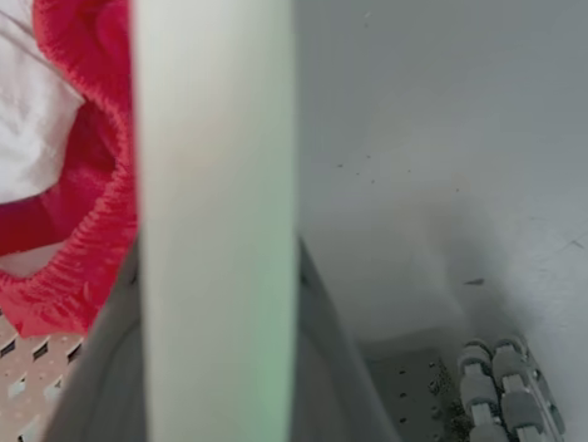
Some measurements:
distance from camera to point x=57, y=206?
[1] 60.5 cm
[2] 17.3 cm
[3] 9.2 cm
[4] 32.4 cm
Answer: [2] 17.3 cm
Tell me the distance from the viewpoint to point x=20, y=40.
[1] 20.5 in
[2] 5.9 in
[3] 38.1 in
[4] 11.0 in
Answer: [2] 5.9 in
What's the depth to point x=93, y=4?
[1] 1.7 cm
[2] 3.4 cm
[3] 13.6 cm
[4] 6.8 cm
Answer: [3] 13.6 cm
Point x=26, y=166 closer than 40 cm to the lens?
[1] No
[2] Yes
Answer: [2] Yes
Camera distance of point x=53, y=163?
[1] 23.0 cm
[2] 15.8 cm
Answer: [2] 15.8 cm
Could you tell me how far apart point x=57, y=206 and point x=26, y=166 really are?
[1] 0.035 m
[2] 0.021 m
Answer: [2] 0.021 m
